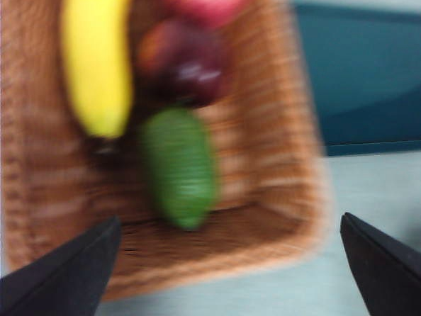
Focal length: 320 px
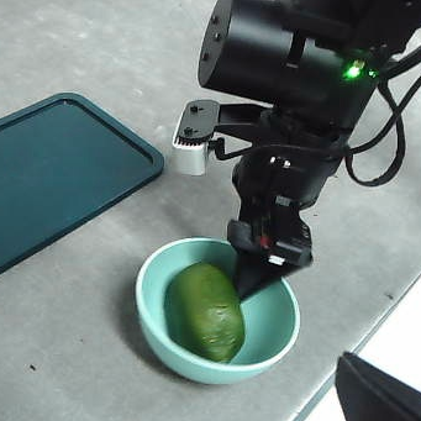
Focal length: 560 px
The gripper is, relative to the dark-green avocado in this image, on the left.
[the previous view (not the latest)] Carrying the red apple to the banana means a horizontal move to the left in the frame.
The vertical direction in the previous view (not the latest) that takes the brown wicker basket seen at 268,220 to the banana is up.
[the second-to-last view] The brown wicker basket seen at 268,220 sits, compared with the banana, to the right in the photo.
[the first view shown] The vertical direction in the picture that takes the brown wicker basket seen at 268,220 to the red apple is up.
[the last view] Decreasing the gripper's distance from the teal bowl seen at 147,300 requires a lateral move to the right.
